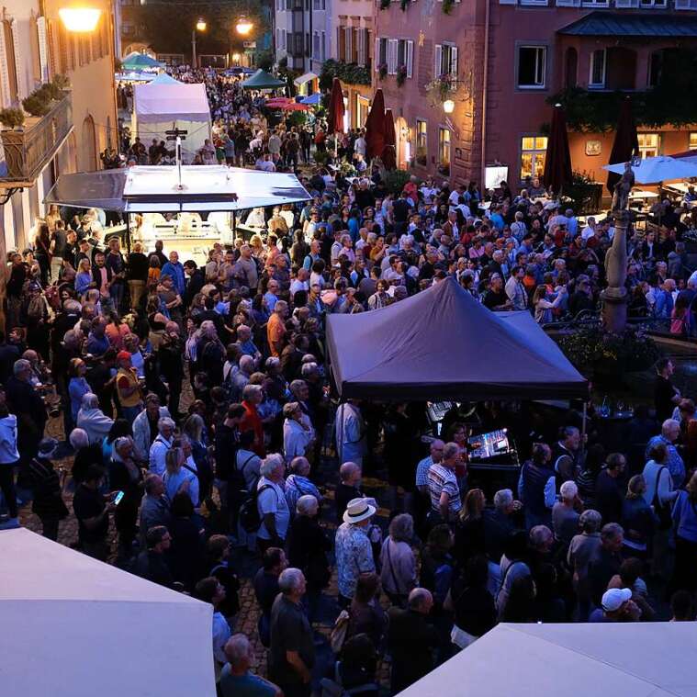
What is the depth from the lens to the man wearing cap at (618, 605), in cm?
663.3
